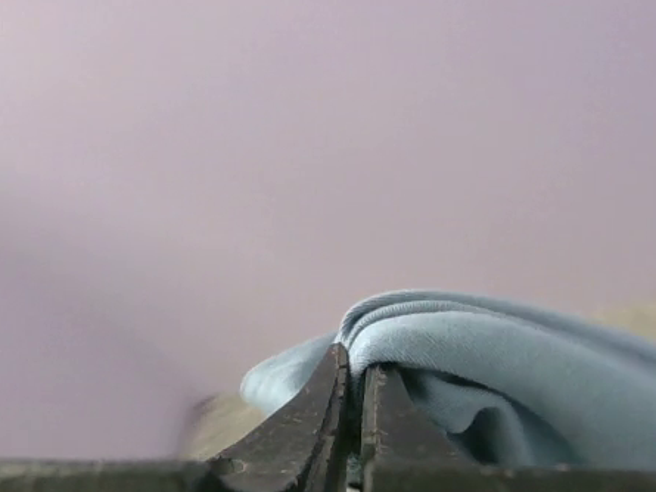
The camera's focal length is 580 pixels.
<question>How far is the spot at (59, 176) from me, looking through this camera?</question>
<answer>0.81 m</answer>
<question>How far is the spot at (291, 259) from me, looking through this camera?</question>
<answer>0.84 m</answer>
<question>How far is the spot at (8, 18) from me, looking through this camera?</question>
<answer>0.66 m</answer>
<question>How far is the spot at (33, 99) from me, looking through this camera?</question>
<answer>0.73 m</answer>
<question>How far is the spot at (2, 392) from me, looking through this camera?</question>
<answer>0.90 m</answer>
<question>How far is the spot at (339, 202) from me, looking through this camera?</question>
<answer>0.74 m</answer>
